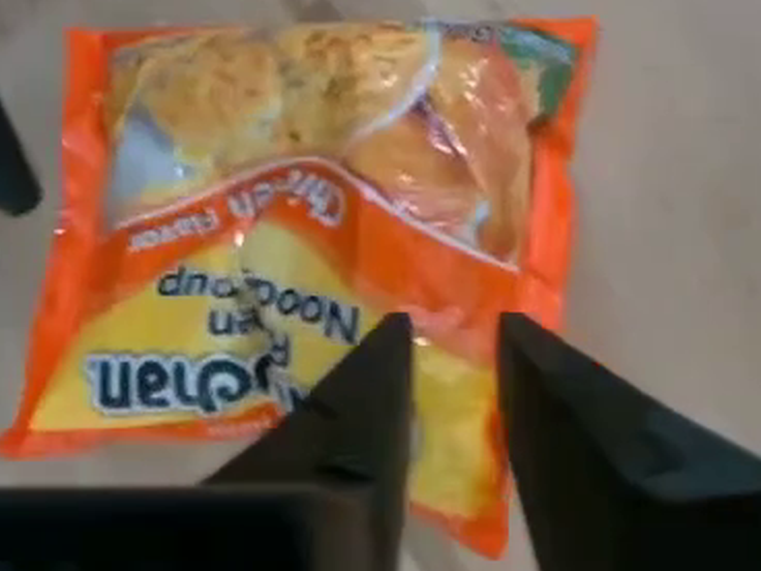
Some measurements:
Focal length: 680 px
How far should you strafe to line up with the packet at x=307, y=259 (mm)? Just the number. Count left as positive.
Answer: +32
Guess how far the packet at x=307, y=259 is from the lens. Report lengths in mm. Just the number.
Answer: 148
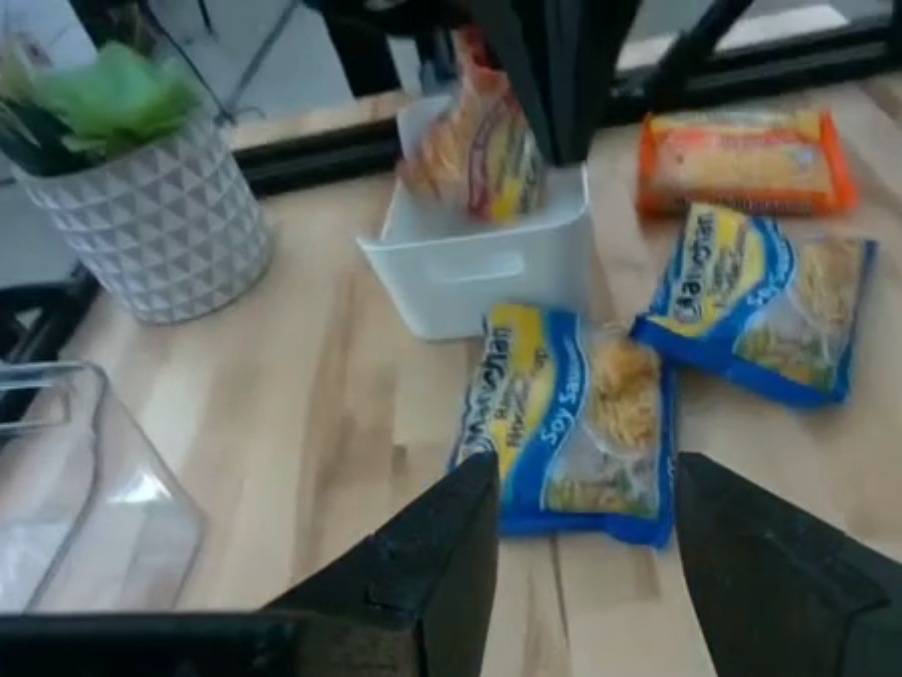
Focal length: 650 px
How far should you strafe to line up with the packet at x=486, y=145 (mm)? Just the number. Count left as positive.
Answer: +41
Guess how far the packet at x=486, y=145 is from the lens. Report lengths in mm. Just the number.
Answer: 443
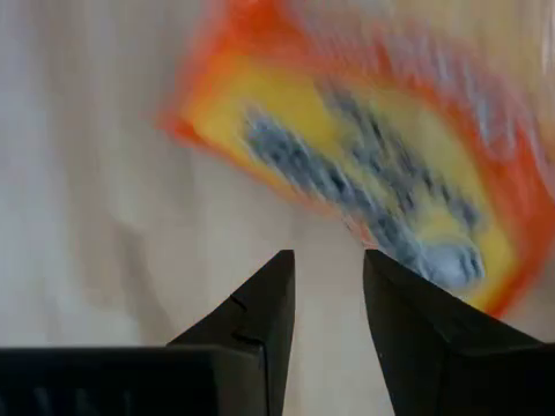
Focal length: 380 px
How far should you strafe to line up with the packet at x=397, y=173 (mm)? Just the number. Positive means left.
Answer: -23
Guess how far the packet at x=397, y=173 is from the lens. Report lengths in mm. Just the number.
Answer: 134
